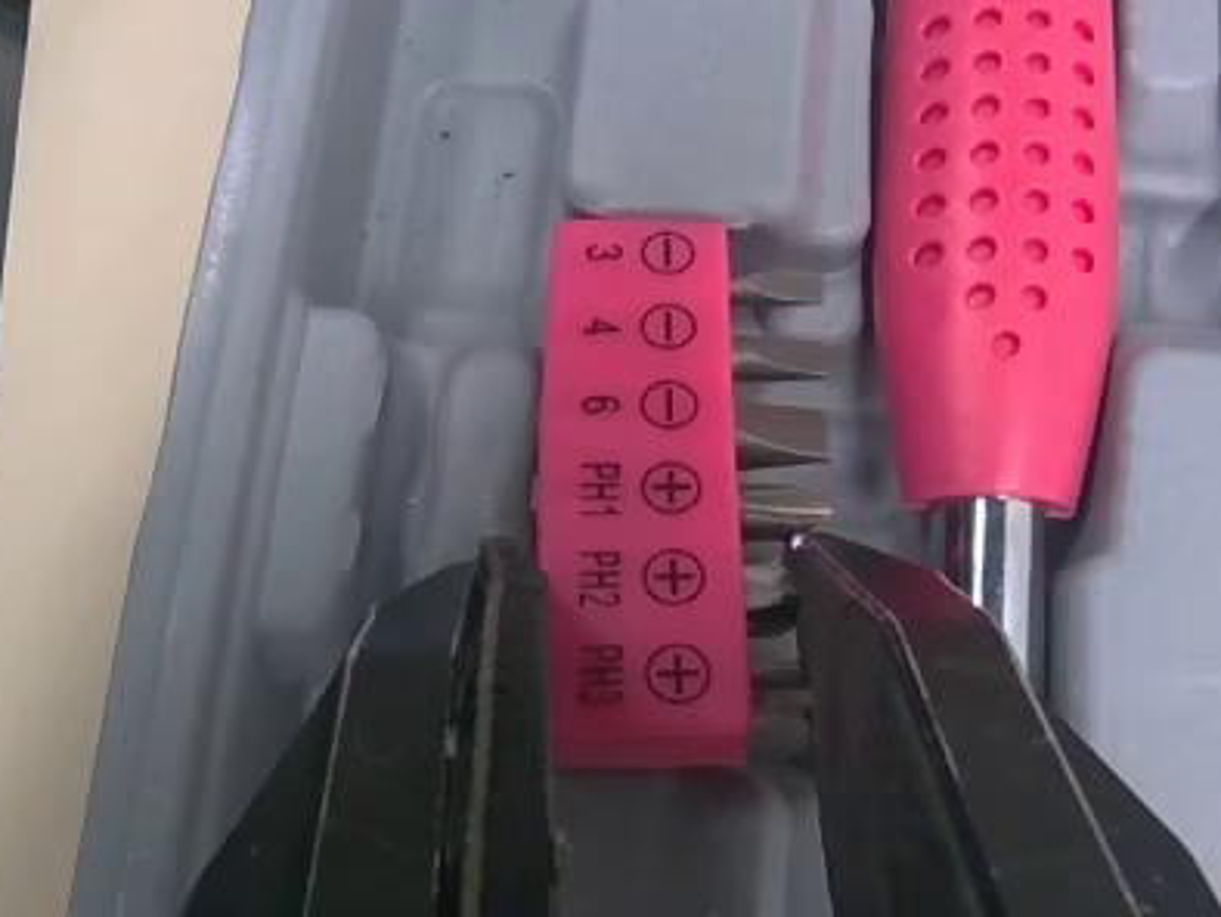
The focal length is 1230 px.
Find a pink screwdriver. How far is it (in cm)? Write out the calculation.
Location: (996, 165)
Edges: (881, 188), (1114, 188)
Size in pixels = 1114 − 881 = 233 px
Actual size ≈ 2.0 cm
Distance = focal length × actual size / size in pixels = 1230 × 2.0 / 233 = 10.6 cm
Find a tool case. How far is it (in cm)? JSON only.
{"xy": [348, 444], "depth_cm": 11.2}
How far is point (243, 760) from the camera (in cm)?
10.3
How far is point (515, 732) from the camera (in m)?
0.071
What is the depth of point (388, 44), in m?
0.126
